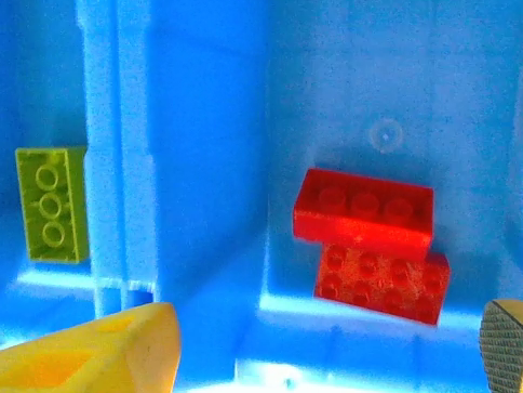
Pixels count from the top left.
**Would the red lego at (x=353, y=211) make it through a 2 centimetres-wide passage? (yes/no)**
No

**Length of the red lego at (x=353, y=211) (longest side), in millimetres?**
64 millimetres

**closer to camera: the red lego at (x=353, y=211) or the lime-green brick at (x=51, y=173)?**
The red lego

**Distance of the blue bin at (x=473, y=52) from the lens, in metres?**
0.206 metres

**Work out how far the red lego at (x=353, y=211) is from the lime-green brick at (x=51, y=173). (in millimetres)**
169 millimetres

